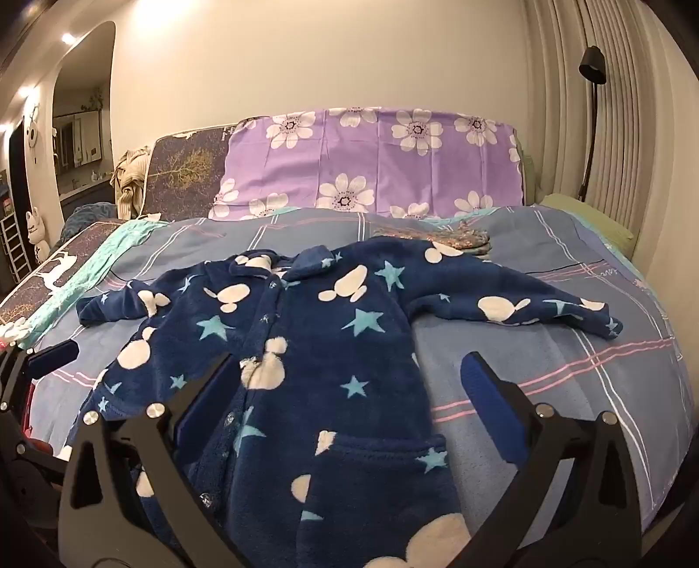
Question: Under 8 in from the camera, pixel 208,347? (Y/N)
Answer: N

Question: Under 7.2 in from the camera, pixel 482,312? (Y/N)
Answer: N

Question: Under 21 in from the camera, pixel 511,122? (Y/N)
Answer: N

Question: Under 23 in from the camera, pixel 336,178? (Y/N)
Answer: N

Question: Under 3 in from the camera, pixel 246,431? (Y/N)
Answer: N

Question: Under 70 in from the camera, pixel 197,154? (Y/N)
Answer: Y

